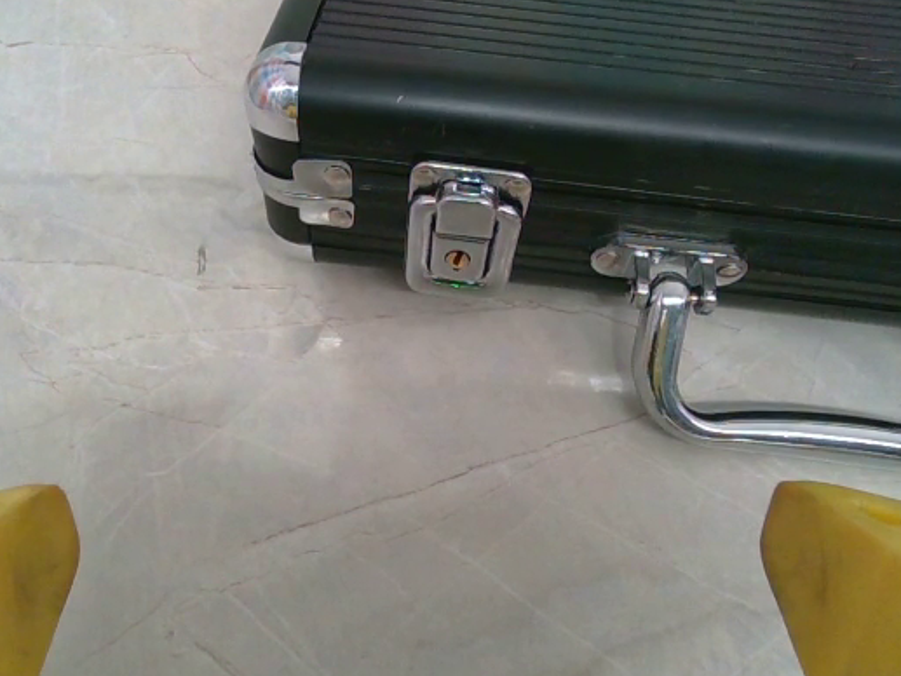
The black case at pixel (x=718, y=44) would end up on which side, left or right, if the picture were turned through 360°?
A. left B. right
B.

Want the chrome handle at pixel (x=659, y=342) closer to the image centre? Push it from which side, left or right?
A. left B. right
B.

